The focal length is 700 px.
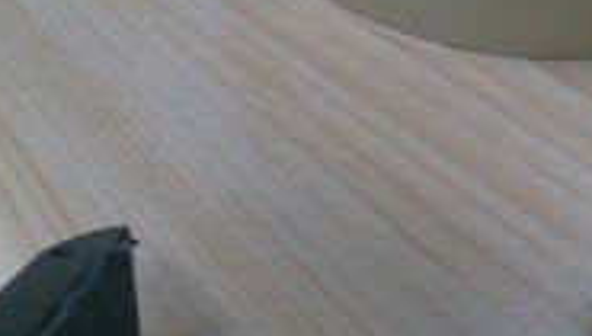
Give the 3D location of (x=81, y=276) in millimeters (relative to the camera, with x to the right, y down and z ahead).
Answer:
(-23, 12, 75)

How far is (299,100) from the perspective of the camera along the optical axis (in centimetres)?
12.9

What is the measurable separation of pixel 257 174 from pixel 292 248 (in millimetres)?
16

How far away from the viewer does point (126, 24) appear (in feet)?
0.464

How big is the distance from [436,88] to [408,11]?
16mm

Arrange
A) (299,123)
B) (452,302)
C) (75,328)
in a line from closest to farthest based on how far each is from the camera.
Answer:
(75,328) → (452,302) → (299,123)

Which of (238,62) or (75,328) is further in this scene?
(238,62)

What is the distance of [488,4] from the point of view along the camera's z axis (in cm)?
12.4

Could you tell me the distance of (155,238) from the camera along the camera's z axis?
0.114m

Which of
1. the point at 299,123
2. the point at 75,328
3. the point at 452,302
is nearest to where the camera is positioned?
the point at 75,328

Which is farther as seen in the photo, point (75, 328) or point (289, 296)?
point (289, 296)

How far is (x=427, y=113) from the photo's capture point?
0.413 feet

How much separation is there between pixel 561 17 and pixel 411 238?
0.160 ft

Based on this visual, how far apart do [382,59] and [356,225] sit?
3.6cm

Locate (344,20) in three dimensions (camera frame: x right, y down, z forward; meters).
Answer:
(0.010, -0.029, 0.139)

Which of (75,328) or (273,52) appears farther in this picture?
(273,52)

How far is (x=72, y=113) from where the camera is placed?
5.10 inches

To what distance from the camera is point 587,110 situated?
124 mm

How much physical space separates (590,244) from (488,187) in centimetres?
1.9

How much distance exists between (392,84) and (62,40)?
0.065m

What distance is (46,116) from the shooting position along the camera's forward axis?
0.129 m

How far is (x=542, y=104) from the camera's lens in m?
0.126

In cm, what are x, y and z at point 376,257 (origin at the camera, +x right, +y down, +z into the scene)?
(1.3, 1.4, 11.0)
